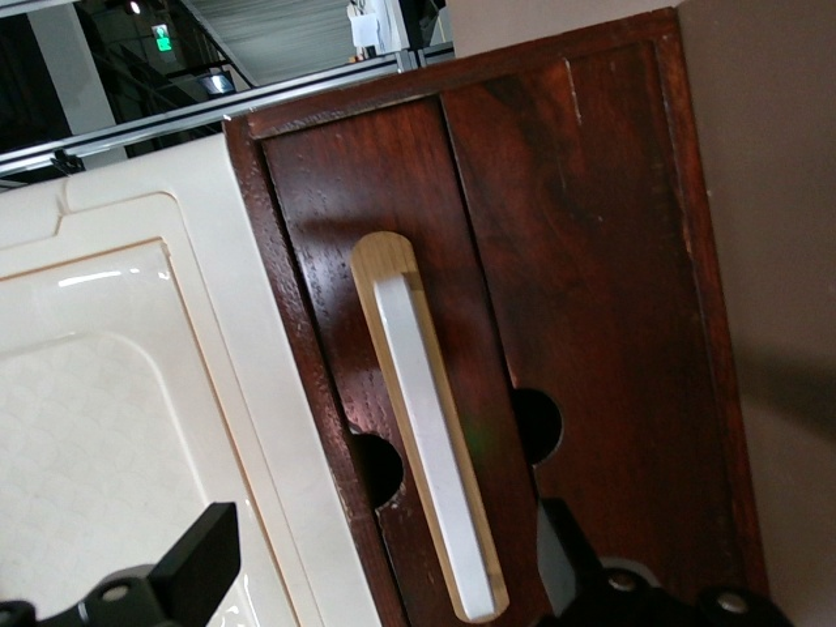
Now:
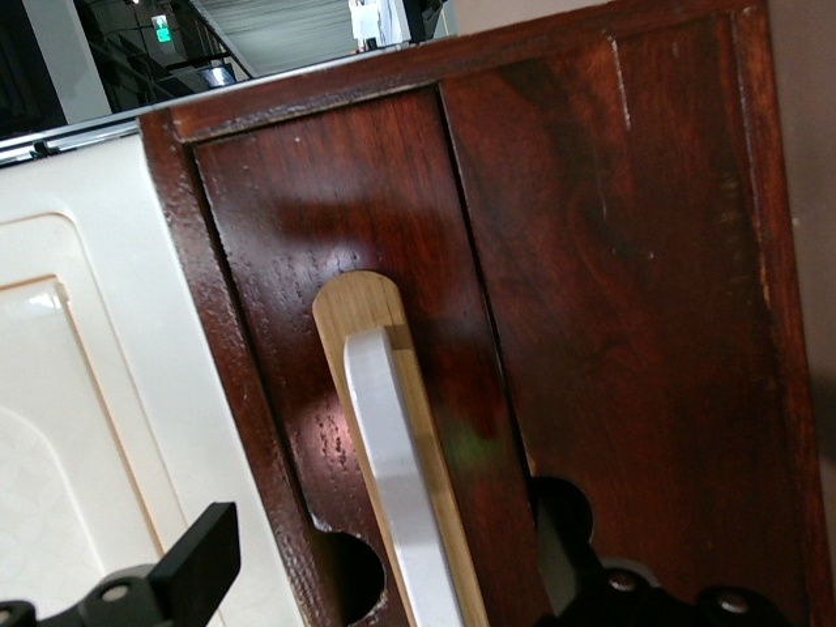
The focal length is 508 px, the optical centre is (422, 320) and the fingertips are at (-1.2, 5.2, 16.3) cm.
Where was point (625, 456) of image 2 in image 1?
[585, 373]
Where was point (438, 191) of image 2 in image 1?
[440, 172]
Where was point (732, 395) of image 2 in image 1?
[666, 326]
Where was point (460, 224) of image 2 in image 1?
[457, 197]
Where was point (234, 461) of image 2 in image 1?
[289, 378]
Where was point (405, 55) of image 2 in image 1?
[415, 74]
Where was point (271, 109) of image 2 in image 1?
[318, 113]
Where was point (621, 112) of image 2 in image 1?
[574, 113]
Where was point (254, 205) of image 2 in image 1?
[306, 184]
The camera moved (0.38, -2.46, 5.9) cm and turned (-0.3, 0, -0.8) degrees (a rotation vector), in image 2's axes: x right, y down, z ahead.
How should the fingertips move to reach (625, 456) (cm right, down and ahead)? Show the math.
Same point in image 1: (585, 373)
Lens distortion: small
Corrected for the turn = (585, 373) rotated by (0.3, 0, 0.8) degrees = (584, 373)
Disparity in y = 373 - 456 = -83 px
Pixels from centre = 373 - 320 = 53 px
Depth = (focal length * move down - pixels from centre * move ahead) / disparity = (508 * (-2.46) - 53 * 5.9) / (-83) = (-1249.68 - 312.7) / (-83) = -1562.38 / (-83) = 18.8 cm
Right of the camera = (x - centre x) * depth / focal length = (625 - 422) * 18.8 / 508 = 7.5 cm
Down from the camera = (y - centre y) * depth / focal length = (456 - 320) * 18.8 / 508 = 5.0 cm
From the fingertips = (right, down, depth) - fingertips = (7.5, 5.0, 18.8) - (-1.2, 5.2, 16.3) = (8.7, -0.2, 2.5) cm
Would closing now pinch that exact spot? no
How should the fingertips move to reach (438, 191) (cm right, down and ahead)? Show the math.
Same point in image 1: (440, 172)
Lens distortion: small
Corrected for the turn = (440, 172) rotated by (0.3, 0, 0.8) degrees = (442, 169)
Disparity in y = 169 - 191 = -22 px
Pixels from centre = 169 - 320 = -151 px
Depth = (focal length * move down - pixels from centre * move ahead) / disparity = (508 * (-2.46) - (-151) * 5.9) / (-22) = (-1249.68 - (-890.9)) / (-22) = -358.78 / (-22) = 16.3 cm
Right of the camera = (x - centre x) * depth / focal length = (438 - 422) * 16.3 / 508 = 0.5 cm
Down from the camera = (y - centre y) * depth / focal length = (191 - 320) * 16.3 / 508 = -4.1 cm
From the fingertips = (right, down, depth) - fingertips = (0.5, -4.1, 16.3) - (-1.2, 5.2, 16.3) = (1.7, -9.3, 0.0) cm
Would closing now pinch that exact spot? no
